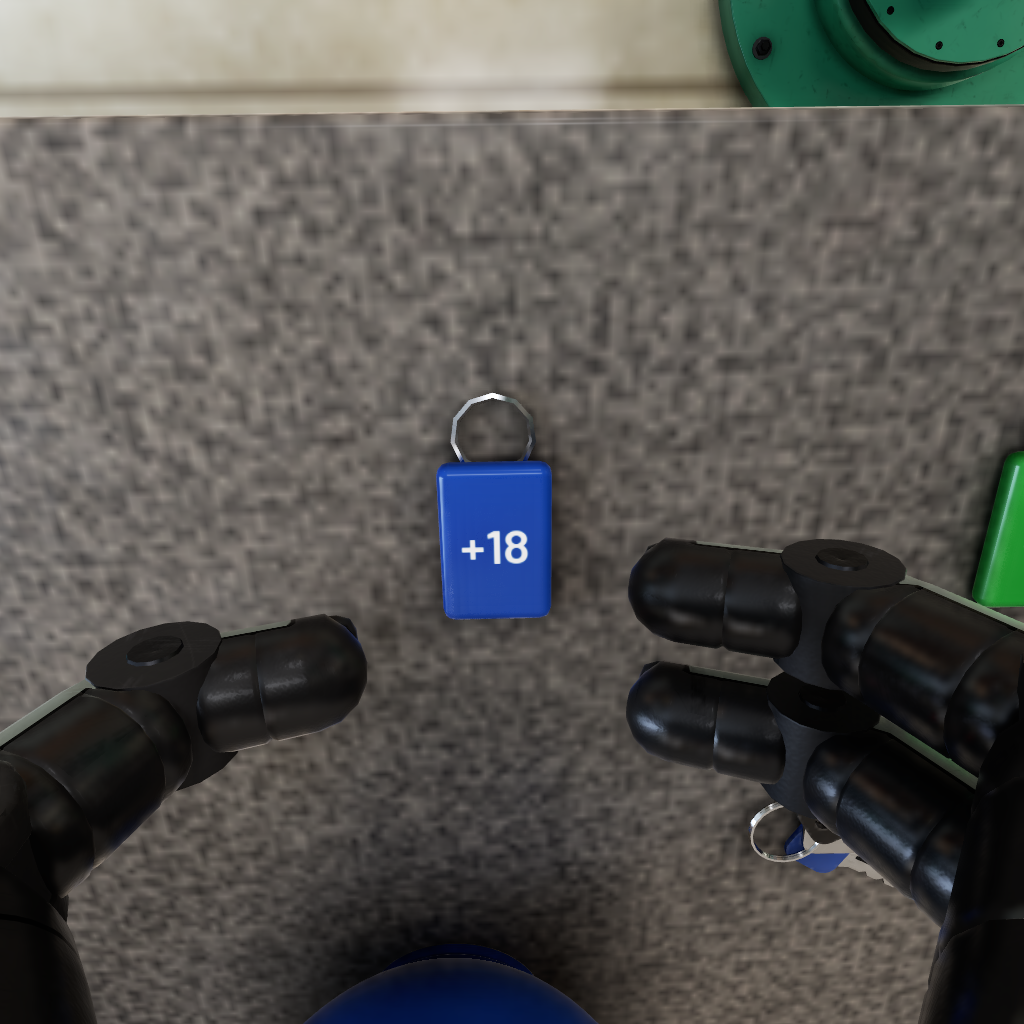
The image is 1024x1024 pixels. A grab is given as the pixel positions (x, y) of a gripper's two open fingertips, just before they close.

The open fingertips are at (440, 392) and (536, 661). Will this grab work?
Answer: Yes

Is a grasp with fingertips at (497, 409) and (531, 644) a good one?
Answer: Yes

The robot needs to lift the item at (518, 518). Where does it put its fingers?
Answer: [[402, 537], [586, 535]]

